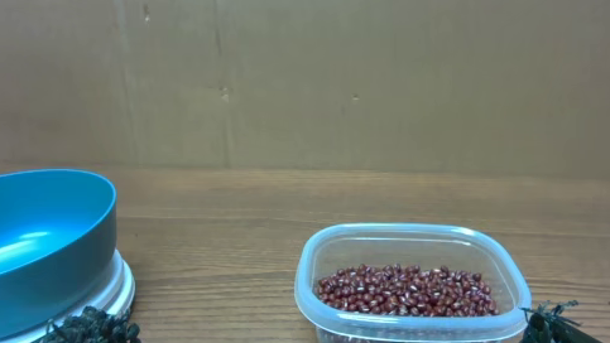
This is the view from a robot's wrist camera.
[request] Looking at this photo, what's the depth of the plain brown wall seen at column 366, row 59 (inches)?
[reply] 22.5 inches.
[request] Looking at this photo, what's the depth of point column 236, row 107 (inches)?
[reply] 24.4 inches.
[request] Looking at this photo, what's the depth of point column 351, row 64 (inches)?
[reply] 22.7 inches.
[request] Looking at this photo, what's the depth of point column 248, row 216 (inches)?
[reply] 20.1 inches.
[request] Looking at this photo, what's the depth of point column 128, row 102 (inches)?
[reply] 24.9 inches.
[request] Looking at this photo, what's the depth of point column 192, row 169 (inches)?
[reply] 25.7 inches.
